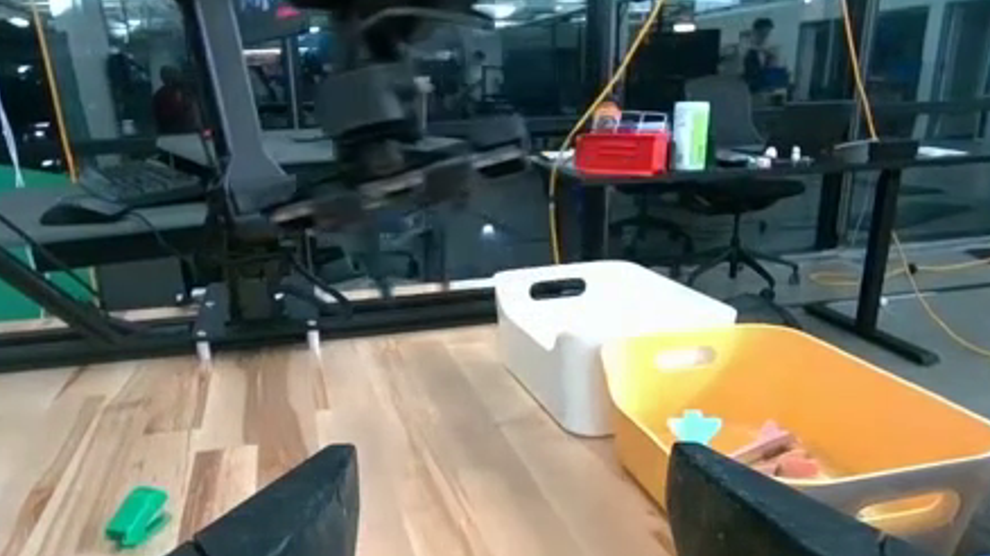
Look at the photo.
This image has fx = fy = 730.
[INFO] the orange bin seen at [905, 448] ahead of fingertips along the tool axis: 26.3 centimeters
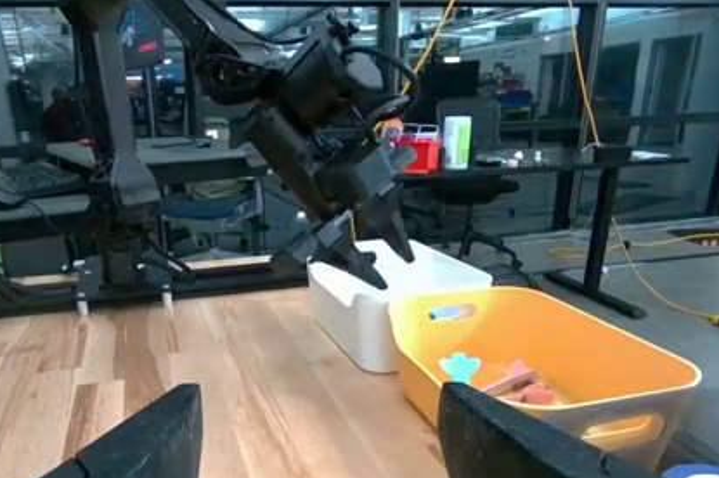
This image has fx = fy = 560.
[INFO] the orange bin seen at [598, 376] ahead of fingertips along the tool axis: 28.3 centimeters
